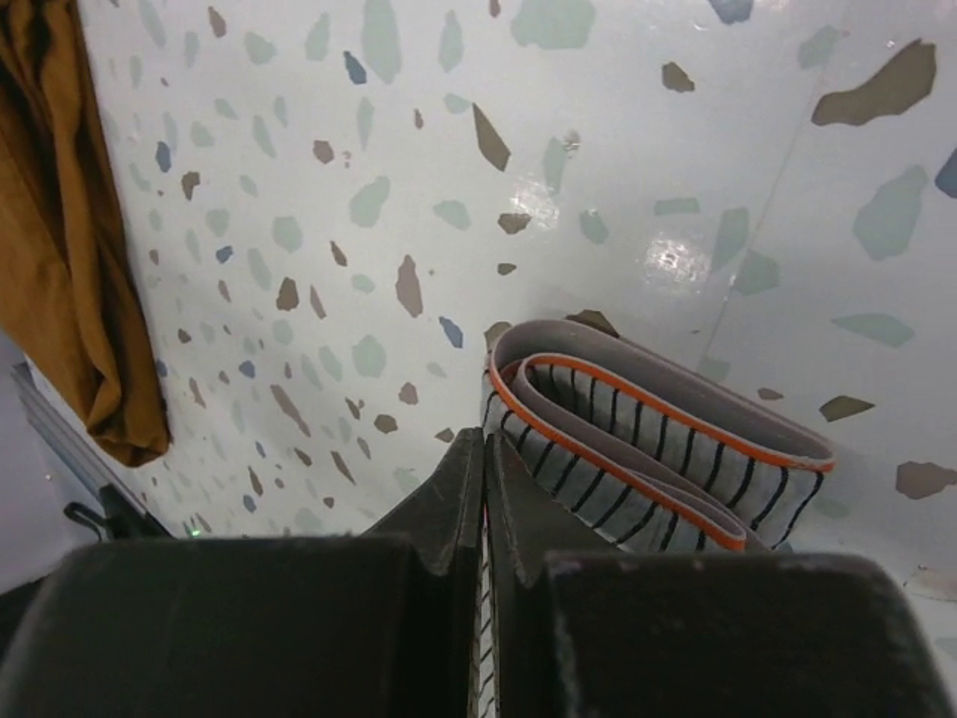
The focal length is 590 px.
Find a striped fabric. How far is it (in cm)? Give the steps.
Location: (660, 456)
Edges: (483, 375), (793, 527)
Apparent span = √((793 − 483)² + (527 − 375)²) = 345 px
Actual span ≈ 8.2 cm
Depth = focal length × actual span ÷ apparent span = 590 × 8.2 ÷ 345 = 14.0 cm
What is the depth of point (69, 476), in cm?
62.0
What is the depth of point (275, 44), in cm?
19.3
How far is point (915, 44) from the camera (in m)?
0.098
